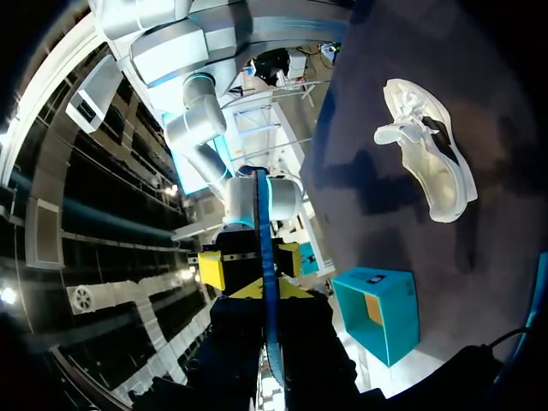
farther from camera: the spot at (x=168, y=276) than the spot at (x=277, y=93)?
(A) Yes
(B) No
(A) Yes
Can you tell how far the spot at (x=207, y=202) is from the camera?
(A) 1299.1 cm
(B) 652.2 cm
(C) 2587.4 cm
(B) 652.2 cm
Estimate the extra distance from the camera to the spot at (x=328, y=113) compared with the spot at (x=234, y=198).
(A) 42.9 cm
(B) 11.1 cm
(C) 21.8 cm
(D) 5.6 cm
(C) 21.8 cm
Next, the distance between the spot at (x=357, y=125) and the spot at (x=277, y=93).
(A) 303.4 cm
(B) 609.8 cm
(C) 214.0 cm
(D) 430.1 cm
(A) 303.4 cm
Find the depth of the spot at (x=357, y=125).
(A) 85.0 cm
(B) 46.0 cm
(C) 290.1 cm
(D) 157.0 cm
(B) 46.0 cm
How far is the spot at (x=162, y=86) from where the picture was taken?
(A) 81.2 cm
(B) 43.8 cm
(B) 43.8 cm
